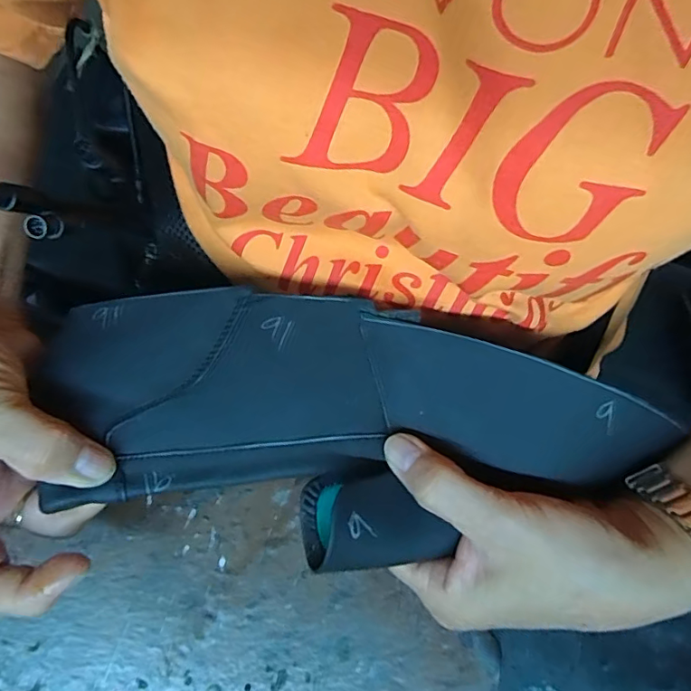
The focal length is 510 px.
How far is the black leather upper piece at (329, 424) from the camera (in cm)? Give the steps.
Endpoints: (50, 338), (640, 469)
Physical size ≈ 26.7 cm
Size in pixels = √((640 − 50)² + (469 − 338)²) = 604 px
Depth = focal length × physical size ÷ size in pixels = 510 × 26.7 ÷ 604 = 22.5 cm
